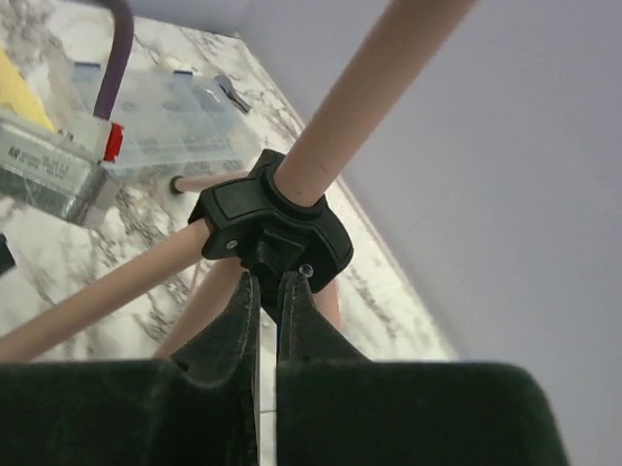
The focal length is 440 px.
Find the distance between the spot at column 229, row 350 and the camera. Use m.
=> 0.082 meters
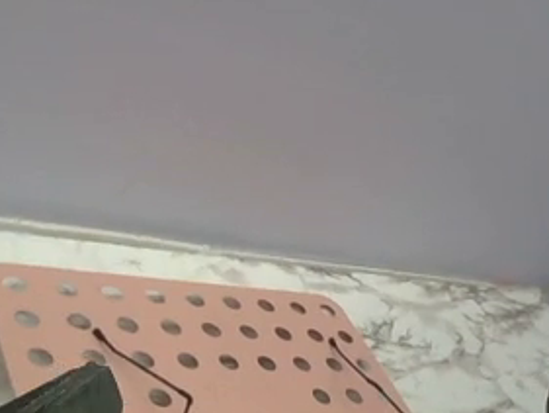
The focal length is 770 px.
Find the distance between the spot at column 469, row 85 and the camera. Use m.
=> 0.788 meters
